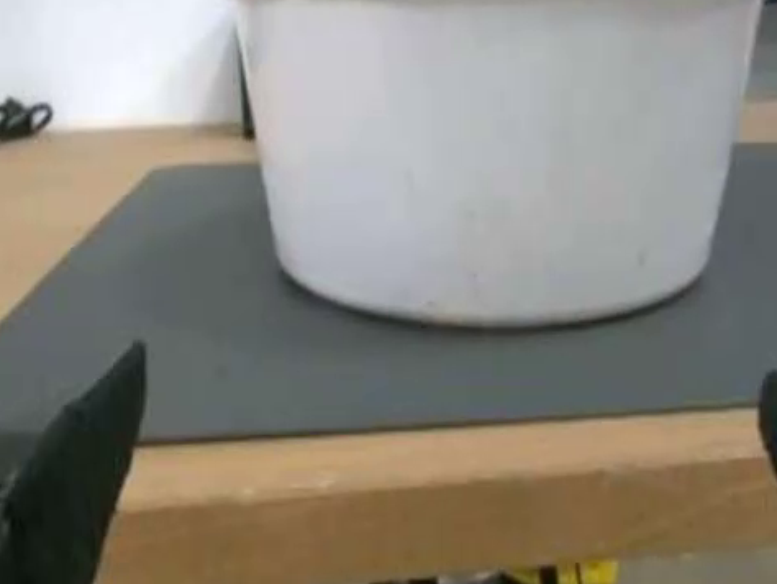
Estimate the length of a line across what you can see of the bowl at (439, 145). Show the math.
Physical size ≈ 18.8 cm
Endpoints: (258, 151), (736, 136)
Size in the image = √((736 - 258)² + (151 - 136)²) = 478 px
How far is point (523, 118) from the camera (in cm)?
26.3
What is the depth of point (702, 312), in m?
0.317
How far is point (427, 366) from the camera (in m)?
0.280
